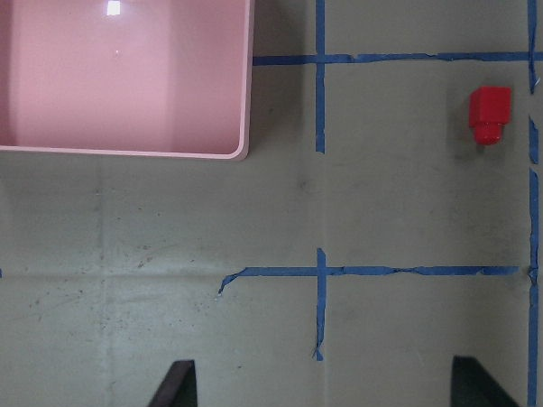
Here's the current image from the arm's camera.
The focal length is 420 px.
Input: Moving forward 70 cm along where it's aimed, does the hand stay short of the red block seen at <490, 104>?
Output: no
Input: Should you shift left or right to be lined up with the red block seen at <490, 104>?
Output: right
